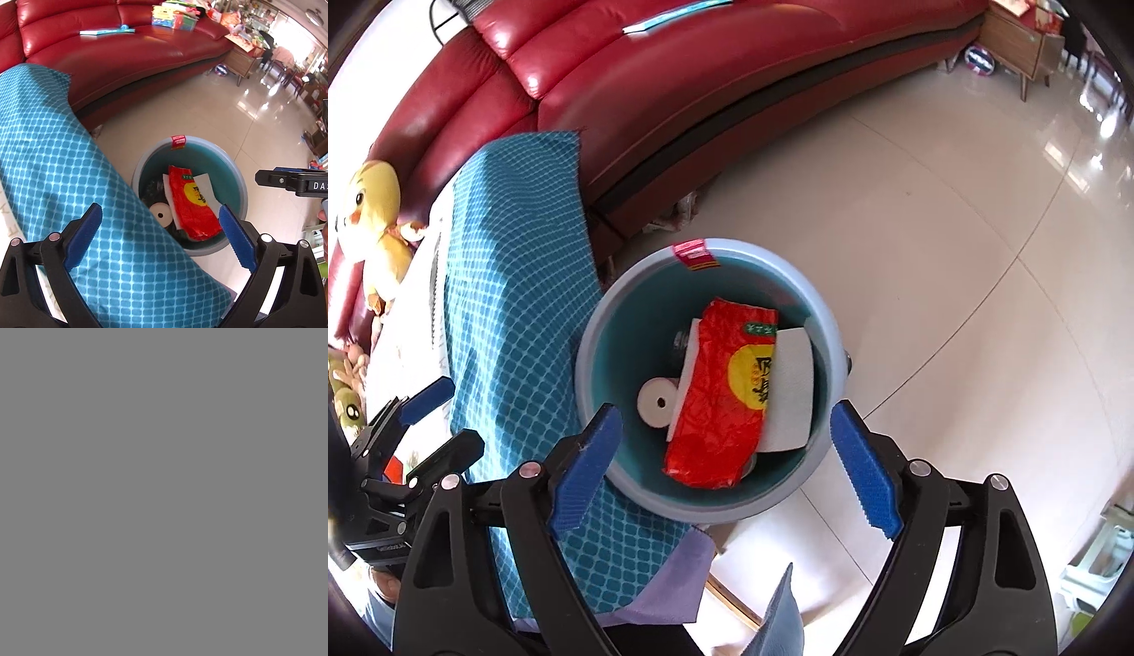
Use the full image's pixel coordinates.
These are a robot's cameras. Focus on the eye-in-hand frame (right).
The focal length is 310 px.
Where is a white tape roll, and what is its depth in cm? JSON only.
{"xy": [658, 400], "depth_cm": 31.3}
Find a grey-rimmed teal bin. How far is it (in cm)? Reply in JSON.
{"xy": [629, 282], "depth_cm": 27.5}
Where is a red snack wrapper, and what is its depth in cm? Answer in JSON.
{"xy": [725, 398], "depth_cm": 29.2}
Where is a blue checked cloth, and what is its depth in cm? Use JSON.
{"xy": [514, 313], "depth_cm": 22.8}
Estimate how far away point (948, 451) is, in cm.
48.5
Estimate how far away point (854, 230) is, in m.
0.68
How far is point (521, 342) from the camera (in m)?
0.22
